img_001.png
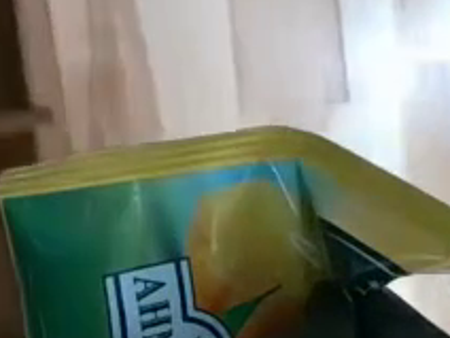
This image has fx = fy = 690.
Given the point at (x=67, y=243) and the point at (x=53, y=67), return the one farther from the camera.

the point at (x=53, y=67)

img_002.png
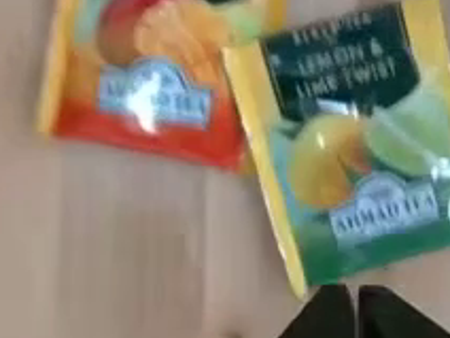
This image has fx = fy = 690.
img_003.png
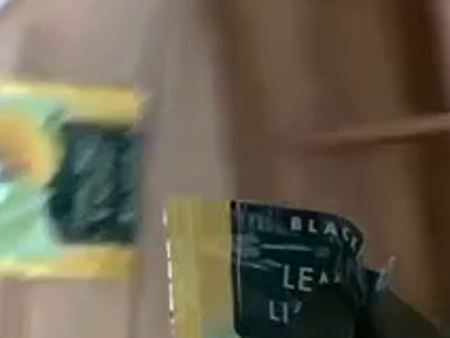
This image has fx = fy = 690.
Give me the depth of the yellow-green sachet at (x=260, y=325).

10.8 centimeters

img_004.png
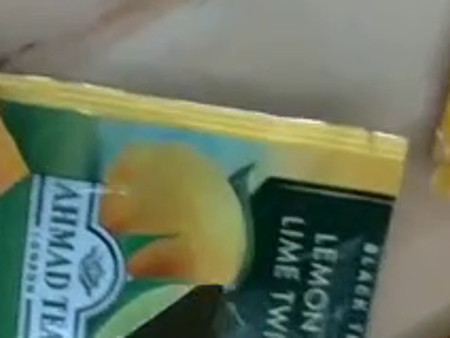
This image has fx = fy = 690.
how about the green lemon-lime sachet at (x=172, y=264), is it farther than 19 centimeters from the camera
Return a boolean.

false

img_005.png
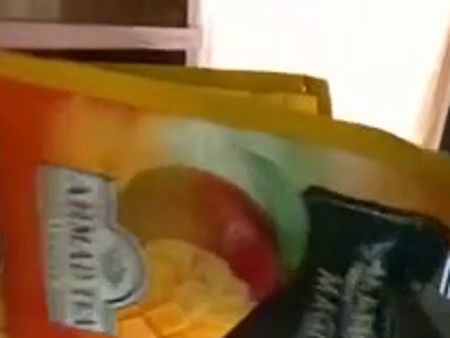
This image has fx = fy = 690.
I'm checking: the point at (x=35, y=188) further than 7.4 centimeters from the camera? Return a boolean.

true

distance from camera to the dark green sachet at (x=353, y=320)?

9.9 centimeters

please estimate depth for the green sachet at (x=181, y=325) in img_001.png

10.4 centimeters

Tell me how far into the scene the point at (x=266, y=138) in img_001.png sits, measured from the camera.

10.8 centimeters

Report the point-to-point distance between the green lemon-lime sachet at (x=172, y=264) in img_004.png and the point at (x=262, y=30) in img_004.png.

4.5 centimeters

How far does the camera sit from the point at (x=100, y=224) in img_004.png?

12.7 centimeters

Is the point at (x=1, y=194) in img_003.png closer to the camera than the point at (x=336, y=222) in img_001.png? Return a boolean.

false

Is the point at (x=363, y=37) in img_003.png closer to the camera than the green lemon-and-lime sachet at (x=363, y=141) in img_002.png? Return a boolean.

false

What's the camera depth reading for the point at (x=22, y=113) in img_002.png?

21.2 centimeters

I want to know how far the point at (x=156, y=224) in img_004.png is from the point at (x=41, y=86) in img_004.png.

3.1 centimeters

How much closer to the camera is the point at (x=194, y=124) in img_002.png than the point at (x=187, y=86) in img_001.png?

4.1 centimeters

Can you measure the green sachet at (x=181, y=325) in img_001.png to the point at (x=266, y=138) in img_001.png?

3.1 centimeters

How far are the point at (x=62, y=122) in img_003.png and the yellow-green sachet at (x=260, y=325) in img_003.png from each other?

15.6 centimeters

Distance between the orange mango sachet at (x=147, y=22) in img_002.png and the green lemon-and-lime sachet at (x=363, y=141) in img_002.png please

7.2 centimeters

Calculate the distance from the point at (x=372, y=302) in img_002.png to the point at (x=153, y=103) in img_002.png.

12.5 centimeters

